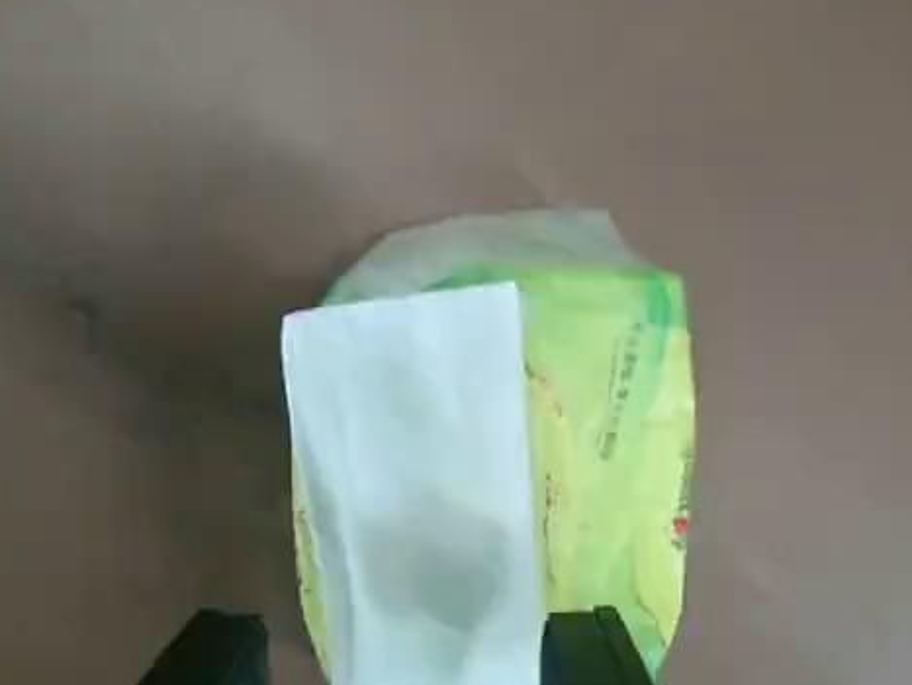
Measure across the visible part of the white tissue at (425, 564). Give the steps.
Real size ≈ 5.0 cm
Endpoints: (320, 574), (536, 554)
Apparent size = sqrt((536 - 320)^2 + (574 - 554)^2) = 217 px
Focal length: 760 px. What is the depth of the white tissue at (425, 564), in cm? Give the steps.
Depth = focal length * real size / apparent size = 760 * 5.0 / 217 = 17.5 cm
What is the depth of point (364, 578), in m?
0.167
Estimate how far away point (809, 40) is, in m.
0.228
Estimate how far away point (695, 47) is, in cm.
21.9
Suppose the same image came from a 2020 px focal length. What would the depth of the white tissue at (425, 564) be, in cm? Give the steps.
Depth = focal length * real size / apparent size = 2020 * 5.0 / 217 = 46.5 cm
